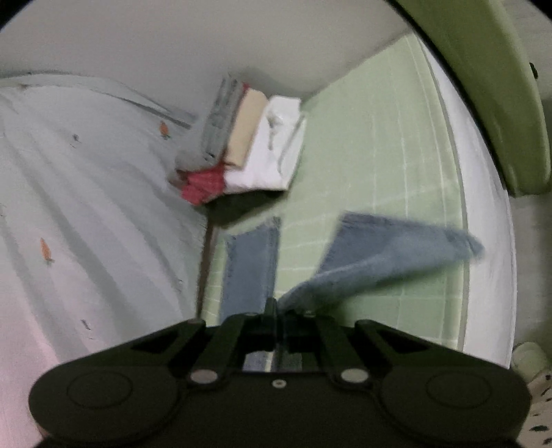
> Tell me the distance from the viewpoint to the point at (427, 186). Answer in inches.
9.2
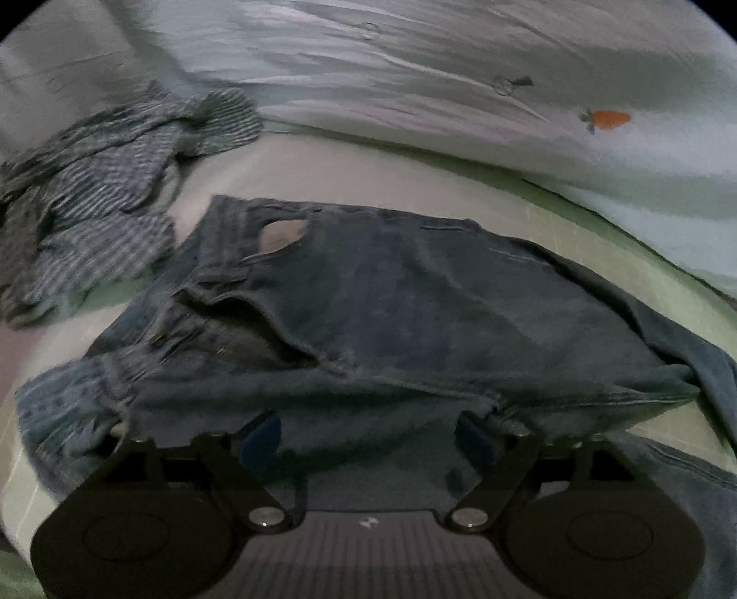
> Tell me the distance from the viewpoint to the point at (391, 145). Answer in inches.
17.9
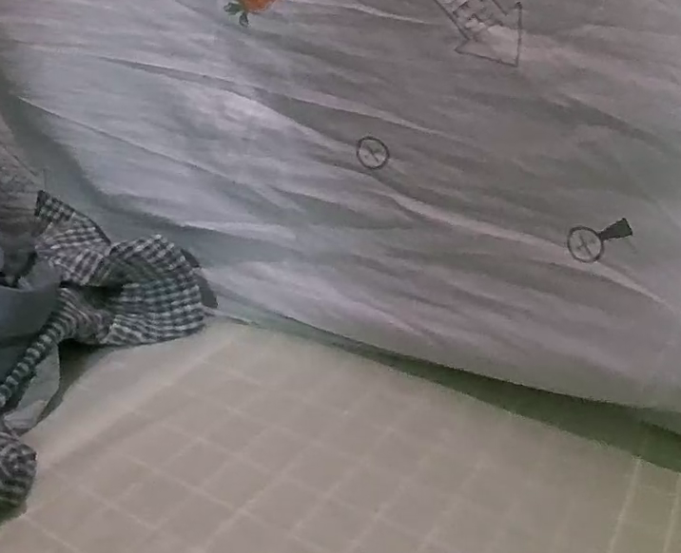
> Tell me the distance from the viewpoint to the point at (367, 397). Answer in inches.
22.3
